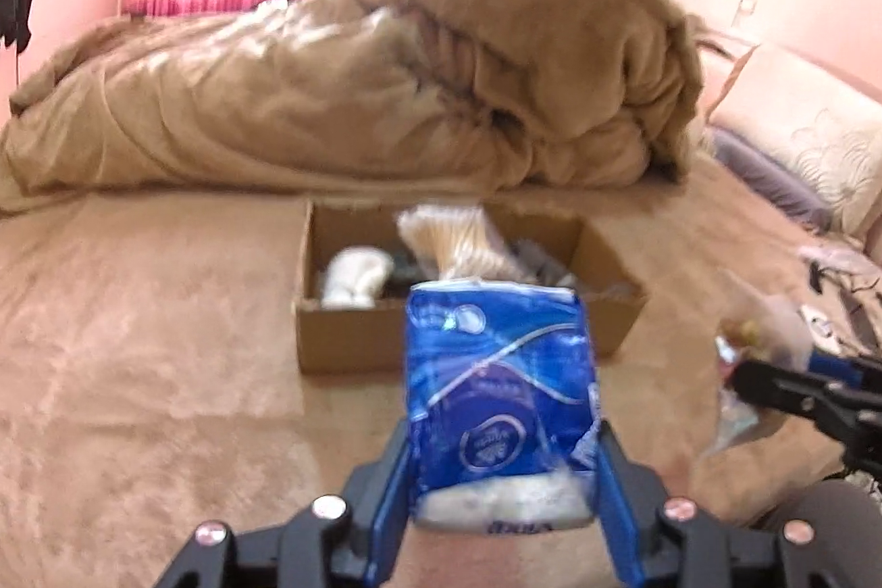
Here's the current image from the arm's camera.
Query: Edge to edge, how wide is the blue packet? (Unit: cm) Number only.
Result: 5.4
Query: Where along the depth axis is the heaped tan duvet at (546,60), counting from the camera? (Unit: cm) Number only.
Result: 39.1
